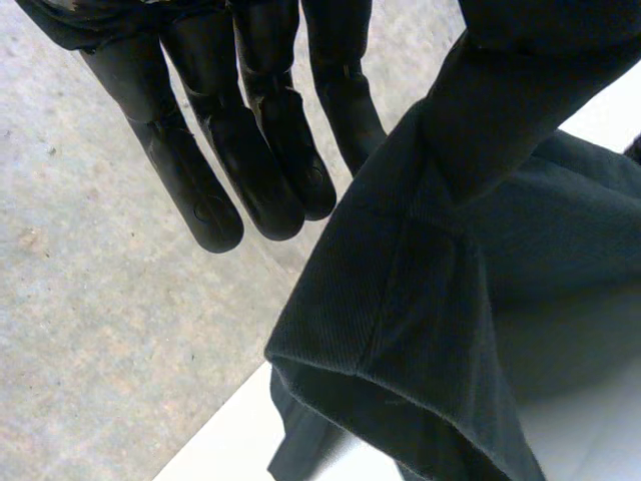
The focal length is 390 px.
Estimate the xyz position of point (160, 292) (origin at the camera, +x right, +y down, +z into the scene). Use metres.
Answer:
(-0.268, 0.081, 0.655)

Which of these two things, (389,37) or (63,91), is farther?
(389,37)

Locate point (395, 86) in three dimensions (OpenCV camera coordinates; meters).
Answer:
(0.156, -0.333, 0.831)

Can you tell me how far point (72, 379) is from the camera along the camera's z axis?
607 mm

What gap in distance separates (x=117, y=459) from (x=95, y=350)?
0.181 m

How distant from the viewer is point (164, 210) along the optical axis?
660 mm

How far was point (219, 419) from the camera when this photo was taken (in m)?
0.655

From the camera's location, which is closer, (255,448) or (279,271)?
(255,448)

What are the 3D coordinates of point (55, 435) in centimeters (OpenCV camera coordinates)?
(-40.8, 29.4, 59.8)

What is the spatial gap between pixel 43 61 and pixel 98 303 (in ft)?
1.256

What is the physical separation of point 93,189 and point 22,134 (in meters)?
0.124

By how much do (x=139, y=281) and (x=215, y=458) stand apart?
30.0 centimetres

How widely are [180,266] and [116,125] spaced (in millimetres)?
251

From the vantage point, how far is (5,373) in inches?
22.70

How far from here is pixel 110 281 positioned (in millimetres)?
628

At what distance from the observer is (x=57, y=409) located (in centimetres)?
59.9

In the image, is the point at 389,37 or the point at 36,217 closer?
the point at 36,217

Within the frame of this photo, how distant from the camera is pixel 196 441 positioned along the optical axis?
0.644 meters

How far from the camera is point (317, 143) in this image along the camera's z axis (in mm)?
770

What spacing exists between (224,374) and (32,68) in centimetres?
57.4

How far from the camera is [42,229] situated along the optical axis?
0.596 metres
